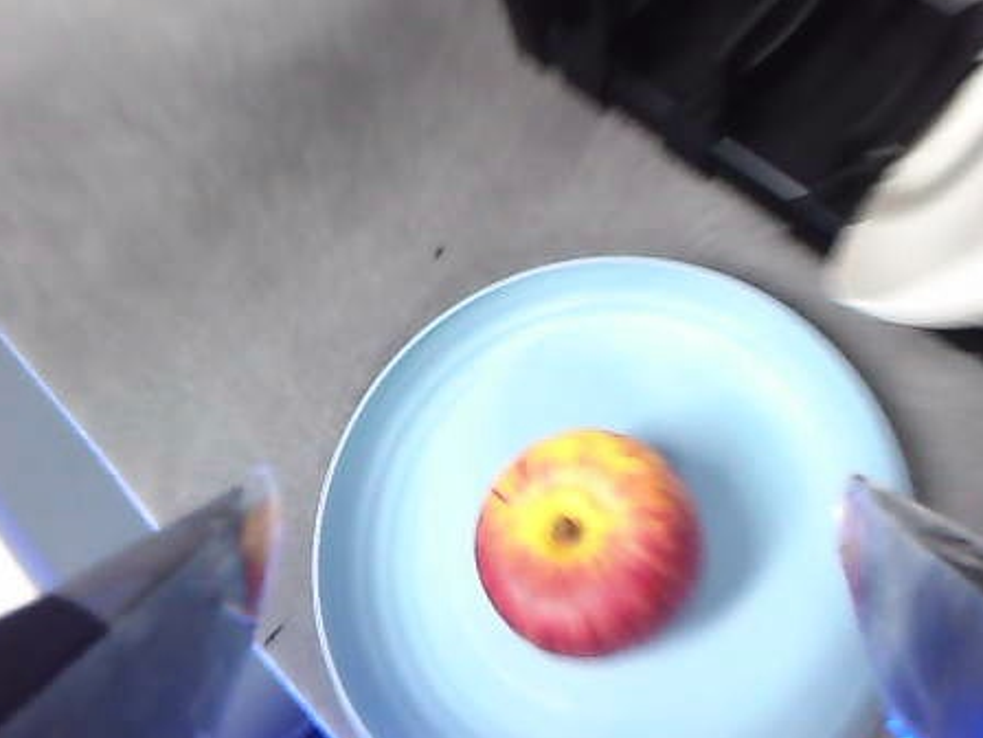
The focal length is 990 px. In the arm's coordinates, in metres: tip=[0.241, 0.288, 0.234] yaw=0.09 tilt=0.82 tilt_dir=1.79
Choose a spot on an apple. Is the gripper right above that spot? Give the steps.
Apple: at (584, 541)
Spot straight below the gripper: (637, 649)
Offset right in the image: about -0.014 m
Offset up in the image: about 0.026 m
Image right, in the arm's axes = (cos(yaw), sin(yaw)) = (cos(0.09), sin(0.09)) = (0.996, 0.090)
Image up, in the arm's axes = (-sin(yaw), cos(yaw)) = (-0.090, 0.996)
Move = offset right * image right + offset up * image up = -0.014 * (0.996, 0.090) + 0.026 * (-0.090, 0.996) = (-0.016, 0.025) m
Goal = tip + move = (0.241, 0.288) + (-0.016, 0.025) = (0.225, 0.313) m
Length of the move = sqrt((-0.016)^2 + 0.025^2) = 0.030 m
Lined up (within 0.02 m)? 0.030 >= 0.02, so no
